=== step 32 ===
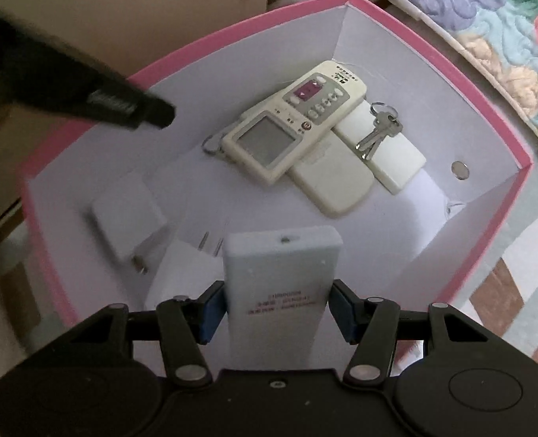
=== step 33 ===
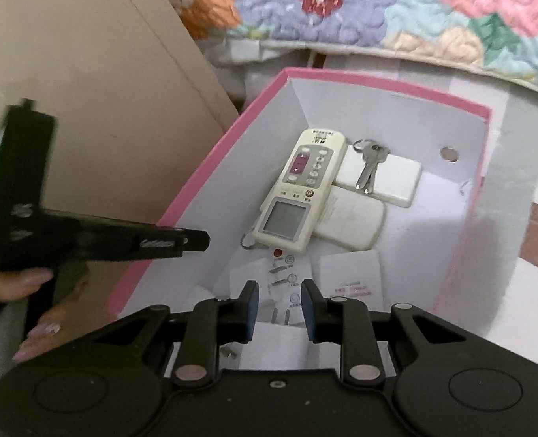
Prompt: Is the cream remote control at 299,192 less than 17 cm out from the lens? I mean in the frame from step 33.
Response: No

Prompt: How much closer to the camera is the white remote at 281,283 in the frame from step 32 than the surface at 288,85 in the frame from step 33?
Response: 17.3 cm

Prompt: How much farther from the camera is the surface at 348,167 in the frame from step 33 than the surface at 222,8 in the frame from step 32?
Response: 7.6 cm

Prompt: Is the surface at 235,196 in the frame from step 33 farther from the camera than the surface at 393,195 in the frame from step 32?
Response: Yes

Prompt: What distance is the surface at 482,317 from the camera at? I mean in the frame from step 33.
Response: 19.6 cm

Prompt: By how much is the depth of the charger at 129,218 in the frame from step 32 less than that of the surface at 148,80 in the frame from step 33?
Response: 4.0 cm

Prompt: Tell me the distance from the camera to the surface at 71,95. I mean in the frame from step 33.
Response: 19.5 cm

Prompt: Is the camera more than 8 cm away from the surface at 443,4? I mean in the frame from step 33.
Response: Yes

